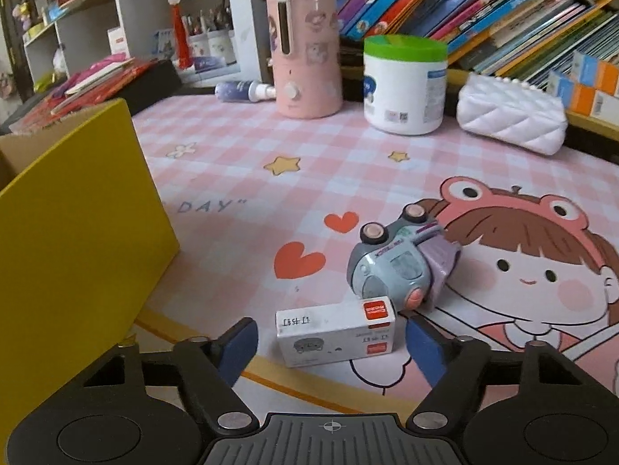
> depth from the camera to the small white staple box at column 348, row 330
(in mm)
144 millimetres
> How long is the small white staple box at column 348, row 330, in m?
0.052 metres
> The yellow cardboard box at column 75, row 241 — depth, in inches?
5.2 inches
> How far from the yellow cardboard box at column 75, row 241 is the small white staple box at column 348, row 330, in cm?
14.3 centimetres
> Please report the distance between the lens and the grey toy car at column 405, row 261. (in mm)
161 millimetres
